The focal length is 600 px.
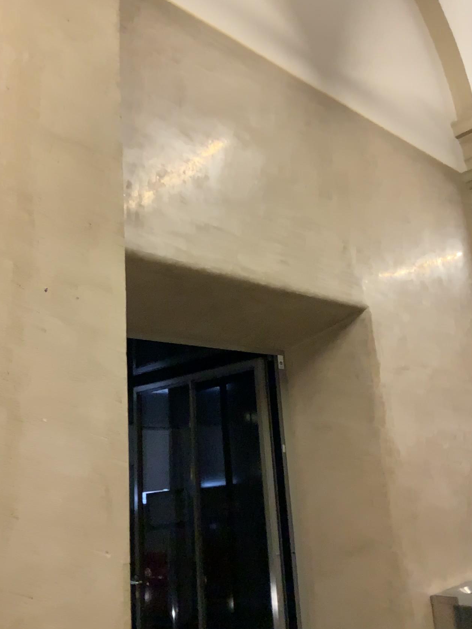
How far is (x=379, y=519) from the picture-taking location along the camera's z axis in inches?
138

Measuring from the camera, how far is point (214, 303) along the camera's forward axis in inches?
126

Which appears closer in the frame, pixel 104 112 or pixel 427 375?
pixel 104 112

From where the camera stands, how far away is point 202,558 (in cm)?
412

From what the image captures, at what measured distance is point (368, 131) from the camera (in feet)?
14.5

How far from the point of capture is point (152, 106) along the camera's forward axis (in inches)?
115

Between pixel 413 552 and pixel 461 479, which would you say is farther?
pixel 461 479

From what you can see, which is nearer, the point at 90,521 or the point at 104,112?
the point at 90,521

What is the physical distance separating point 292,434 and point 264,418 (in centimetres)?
22

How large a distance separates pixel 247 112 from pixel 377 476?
2289 millimetres

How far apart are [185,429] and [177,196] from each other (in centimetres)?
207

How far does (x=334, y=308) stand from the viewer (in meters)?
3.67

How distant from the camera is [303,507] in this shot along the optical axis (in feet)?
12.3

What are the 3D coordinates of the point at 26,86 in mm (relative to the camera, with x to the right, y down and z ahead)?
(-785, -851, 2208)

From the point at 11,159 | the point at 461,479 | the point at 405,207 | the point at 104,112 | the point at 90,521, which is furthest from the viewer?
the point at 405,207

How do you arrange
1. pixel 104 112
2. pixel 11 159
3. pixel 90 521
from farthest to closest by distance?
pixel 104 112 → pixel 11 159 → pixel 90 521

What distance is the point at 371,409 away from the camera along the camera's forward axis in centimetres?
367

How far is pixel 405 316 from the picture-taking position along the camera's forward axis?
413cm

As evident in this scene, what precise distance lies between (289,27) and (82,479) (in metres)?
3.29

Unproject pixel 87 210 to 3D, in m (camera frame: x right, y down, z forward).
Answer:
(-0.58, -0.41, 2.31)

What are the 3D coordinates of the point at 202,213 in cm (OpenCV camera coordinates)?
(-17, -51, 300)

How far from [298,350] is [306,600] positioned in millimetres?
1532

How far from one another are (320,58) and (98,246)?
2685 millimetres
